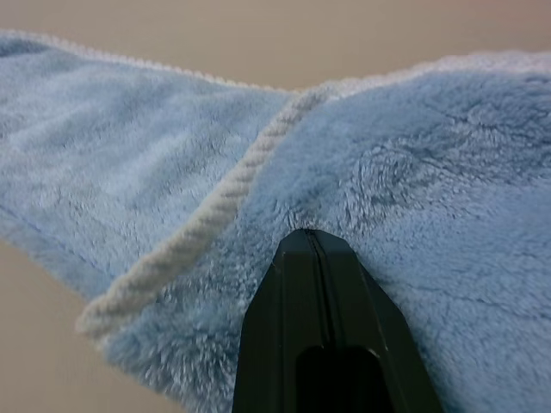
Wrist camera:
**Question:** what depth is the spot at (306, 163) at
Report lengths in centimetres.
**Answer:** 10.0cm

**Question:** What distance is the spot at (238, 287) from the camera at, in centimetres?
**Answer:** 8.6cm

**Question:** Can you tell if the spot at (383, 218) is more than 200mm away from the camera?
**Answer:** no

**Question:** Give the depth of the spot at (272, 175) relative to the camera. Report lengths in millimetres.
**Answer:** 101mm

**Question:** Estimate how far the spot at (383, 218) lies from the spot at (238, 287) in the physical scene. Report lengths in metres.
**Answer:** 0.043m

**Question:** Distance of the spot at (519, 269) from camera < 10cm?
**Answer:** yes

